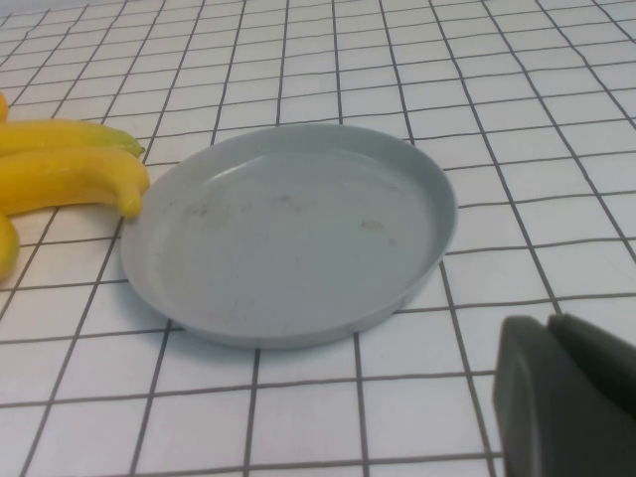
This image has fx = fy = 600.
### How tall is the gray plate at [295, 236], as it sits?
approx. 1.7 centimeters

